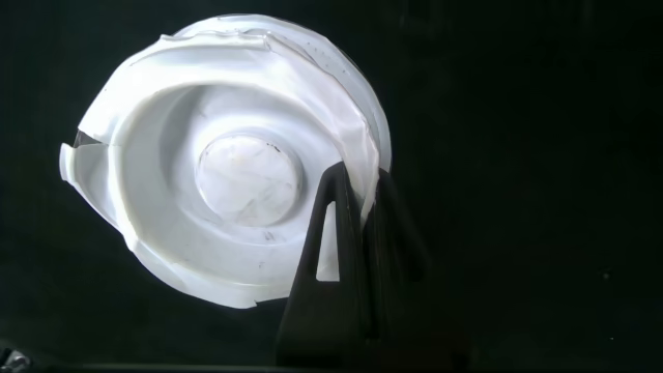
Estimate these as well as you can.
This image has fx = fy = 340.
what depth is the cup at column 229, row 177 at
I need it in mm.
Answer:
129
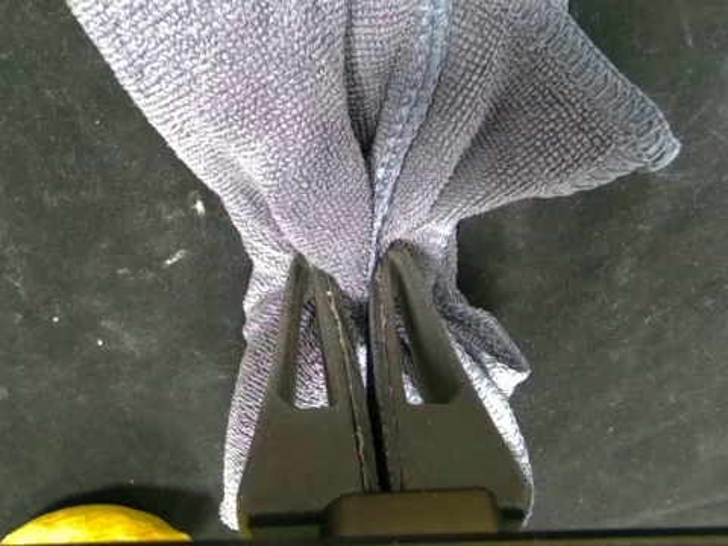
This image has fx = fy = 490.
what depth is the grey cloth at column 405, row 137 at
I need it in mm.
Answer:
102
